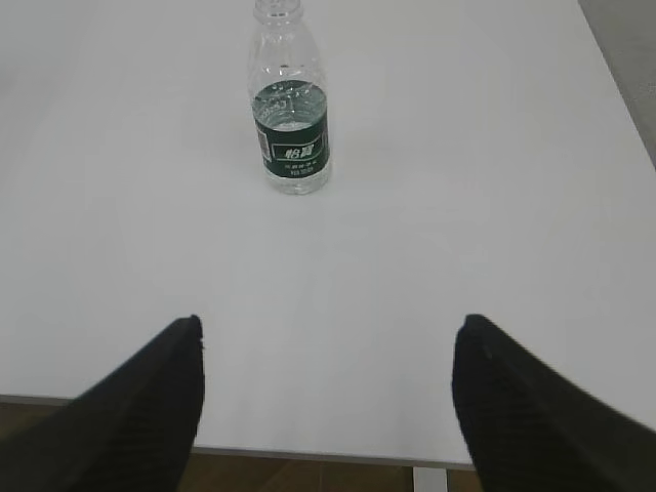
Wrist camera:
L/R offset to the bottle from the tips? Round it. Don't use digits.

left two centimetres

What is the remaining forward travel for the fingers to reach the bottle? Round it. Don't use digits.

twenty-eight centimetres

